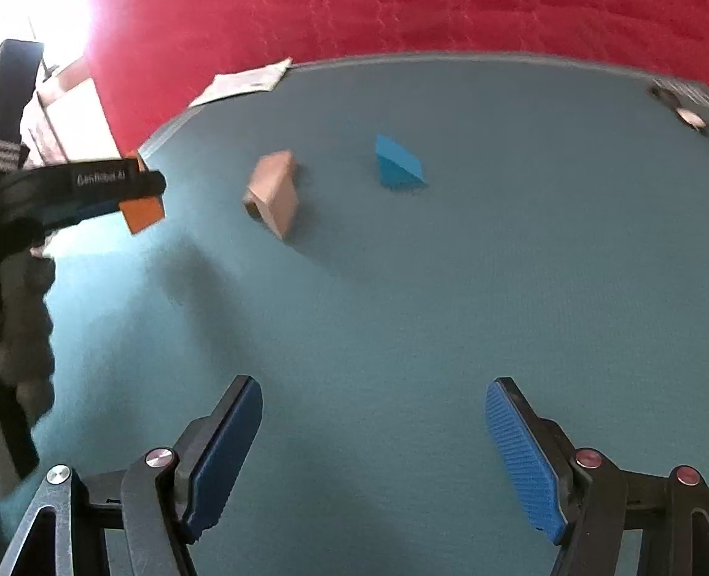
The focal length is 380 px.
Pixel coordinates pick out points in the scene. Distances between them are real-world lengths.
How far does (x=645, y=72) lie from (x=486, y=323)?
483mm

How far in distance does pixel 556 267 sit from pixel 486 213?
2.16 inches

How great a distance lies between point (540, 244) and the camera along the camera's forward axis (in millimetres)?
183

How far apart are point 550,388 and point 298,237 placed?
160mm

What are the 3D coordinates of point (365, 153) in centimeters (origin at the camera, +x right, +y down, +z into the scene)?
(0.8, -10.3, 27.7)

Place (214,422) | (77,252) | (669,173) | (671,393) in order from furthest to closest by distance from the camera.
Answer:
(77,252) > (669,173) > (671,393) > (214,422)

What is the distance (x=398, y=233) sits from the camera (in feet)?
0.687

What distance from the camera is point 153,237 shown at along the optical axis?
0.265 m

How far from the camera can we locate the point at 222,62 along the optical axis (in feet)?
1.809

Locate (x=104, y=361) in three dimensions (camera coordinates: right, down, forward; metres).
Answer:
(-0.151, 0.045, 0.189)

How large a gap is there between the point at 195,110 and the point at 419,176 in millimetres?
404

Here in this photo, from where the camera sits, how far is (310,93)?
1.309 feet

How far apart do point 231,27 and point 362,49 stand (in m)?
0.235

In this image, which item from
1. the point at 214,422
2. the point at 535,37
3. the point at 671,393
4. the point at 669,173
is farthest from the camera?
the point at 535,37

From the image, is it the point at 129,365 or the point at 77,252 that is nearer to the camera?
the point at 129,365

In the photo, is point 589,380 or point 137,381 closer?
point 589,380

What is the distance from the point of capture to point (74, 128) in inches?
50.48

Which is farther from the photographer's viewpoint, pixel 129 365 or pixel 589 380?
pixel 129 365

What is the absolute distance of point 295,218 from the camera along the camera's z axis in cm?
23.8

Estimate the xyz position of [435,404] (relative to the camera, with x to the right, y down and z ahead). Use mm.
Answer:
(31, 45, 140)

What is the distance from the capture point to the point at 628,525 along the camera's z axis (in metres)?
0.054

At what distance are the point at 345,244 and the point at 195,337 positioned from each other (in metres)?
0.097

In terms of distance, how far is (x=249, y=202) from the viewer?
9.51 inches
